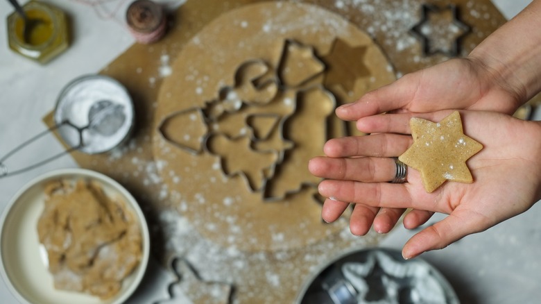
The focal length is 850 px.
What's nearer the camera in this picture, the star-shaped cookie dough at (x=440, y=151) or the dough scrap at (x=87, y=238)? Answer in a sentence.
Of the star-shaped cookie dough at (x=440, y=151) and the dough scrap at (x=87, y=238), the one in front from the camera's view is the star-shaped cookie dough.

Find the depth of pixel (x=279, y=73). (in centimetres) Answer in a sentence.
In this image, the depth of pixel (x=279, y=73) is roughly 91.8 centimeters.

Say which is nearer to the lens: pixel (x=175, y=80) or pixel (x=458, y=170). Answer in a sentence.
Looking at pixel (x=175, y=80) and pixel (x=458, y=170), the camera sits closer to pixel (x=458, y=170).

